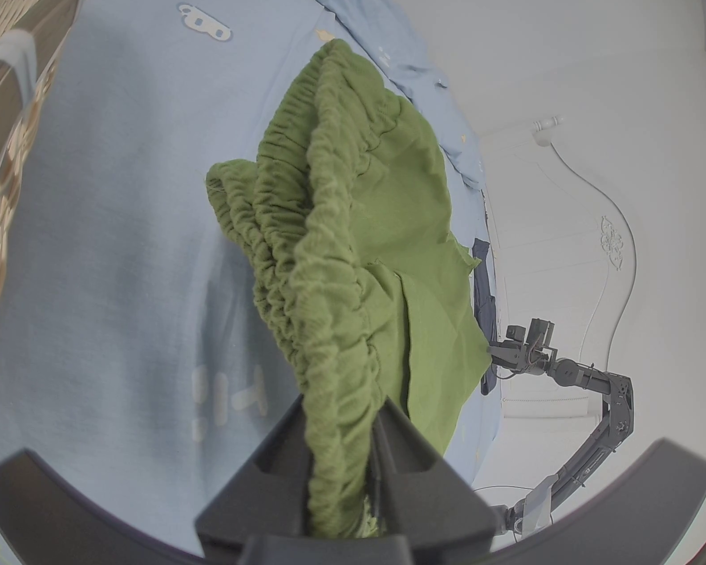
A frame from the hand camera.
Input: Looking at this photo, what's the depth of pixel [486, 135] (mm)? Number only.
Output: 1109
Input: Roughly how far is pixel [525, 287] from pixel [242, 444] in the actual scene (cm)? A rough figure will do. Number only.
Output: 111
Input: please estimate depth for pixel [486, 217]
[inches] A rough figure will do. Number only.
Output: 39
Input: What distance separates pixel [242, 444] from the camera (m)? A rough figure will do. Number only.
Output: 0.10
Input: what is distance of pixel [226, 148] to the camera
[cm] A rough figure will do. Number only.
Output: 11
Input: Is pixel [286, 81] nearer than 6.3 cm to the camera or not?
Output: nope
